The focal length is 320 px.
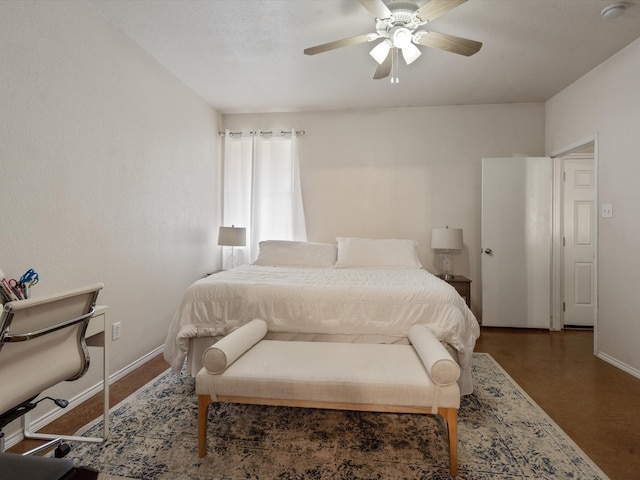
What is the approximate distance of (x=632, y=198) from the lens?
259 cm

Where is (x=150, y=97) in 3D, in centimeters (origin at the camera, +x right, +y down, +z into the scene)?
(-149, -125, 280)

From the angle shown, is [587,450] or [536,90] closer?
[587,450]

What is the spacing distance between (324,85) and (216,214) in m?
2.07

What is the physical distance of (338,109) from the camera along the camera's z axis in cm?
406

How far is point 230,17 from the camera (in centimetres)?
229

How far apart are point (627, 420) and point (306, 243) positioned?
111 inches

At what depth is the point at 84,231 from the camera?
214cm

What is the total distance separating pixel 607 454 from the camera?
1.64m

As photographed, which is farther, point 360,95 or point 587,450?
point 360,95

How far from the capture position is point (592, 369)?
2648mm

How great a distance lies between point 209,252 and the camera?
401 centimetres

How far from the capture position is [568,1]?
211 cm

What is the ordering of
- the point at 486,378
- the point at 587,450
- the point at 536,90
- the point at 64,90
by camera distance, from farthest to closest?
the point at 536,90 → the point at 486,378 → the point at 64,90 → the point at 587,450

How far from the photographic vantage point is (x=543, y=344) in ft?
10.6

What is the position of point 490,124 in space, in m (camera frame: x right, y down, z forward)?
(2.08, -1.41, 3.88)

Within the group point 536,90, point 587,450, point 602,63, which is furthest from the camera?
point 536,90

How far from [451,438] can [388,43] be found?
2.35 m

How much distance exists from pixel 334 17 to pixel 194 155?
2114 millimetres

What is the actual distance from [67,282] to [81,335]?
0.69 metres

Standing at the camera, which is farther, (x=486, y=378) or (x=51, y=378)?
(x=486, y=378)

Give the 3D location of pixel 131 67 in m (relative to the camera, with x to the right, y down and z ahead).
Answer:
(-1.52, -1.39, 2.56)

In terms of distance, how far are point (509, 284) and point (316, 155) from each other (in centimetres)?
282
